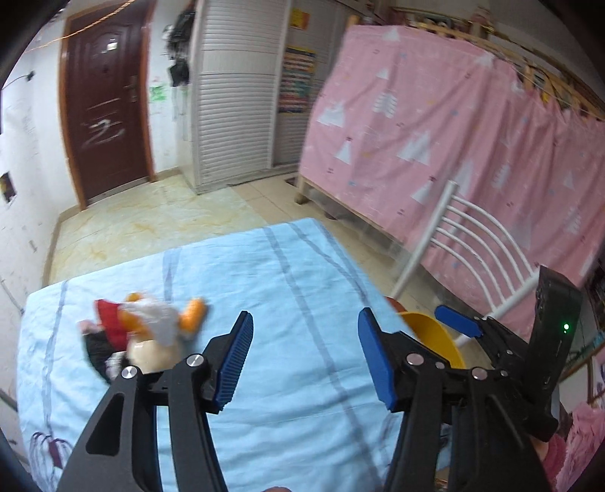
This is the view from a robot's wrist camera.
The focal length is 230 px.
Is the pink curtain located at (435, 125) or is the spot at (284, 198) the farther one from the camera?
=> the spot at (284, 198)
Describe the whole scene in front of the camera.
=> A table covered with a light blue cloth stands in a room, with a small pile of mixed items on its left side and black gripper parts in the foreground. Behind it are a dark reddish-brown door, white louvered doors and a tiled floor. A pink curtain with a pattern of white shapes hangs on the right, near a white metal frame that looks like a chair back.
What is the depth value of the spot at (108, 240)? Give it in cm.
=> 127.4 centimeters
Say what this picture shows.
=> It shows open black gripper jaws over a cloth-covered table with a small pile of items on it, in a room with a dark door and a pink curtain.
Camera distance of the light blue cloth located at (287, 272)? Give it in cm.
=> 31.8 centimeters
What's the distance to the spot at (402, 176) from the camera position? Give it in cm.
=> 118.8 centimeters
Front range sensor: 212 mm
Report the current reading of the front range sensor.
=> The front range sensor reads 212 mm.
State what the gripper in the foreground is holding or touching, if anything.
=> The gripper's jaws are open and don't appear to be holding anything.
